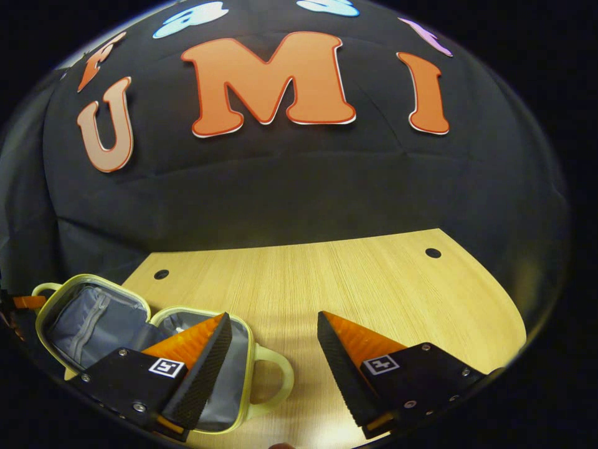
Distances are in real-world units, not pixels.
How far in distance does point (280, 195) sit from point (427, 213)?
490 millimetres

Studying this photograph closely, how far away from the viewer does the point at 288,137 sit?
1.310 feet

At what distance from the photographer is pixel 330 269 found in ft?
1.652

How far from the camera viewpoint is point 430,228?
0.627 meters

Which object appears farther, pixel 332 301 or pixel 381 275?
pixel 381 275

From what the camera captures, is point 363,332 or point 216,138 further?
point 216,138

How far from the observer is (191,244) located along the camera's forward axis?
0.551 m

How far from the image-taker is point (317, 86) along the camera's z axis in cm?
33.0

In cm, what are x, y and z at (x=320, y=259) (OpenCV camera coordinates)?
(6.1, 10.7, 54.2)

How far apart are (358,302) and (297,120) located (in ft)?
1.519

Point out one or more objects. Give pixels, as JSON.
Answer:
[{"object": "raised lid", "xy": [88, 318]}]

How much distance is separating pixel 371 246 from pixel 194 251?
0.555m

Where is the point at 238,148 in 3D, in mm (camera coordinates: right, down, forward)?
(-128, -194, 401)

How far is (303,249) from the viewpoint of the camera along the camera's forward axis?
58.2 centimetres

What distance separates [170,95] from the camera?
294 millimetres

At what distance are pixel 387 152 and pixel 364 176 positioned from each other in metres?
0.096

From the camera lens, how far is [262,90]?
1.067ft

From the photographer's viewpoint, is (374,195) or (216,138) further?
(374,195)
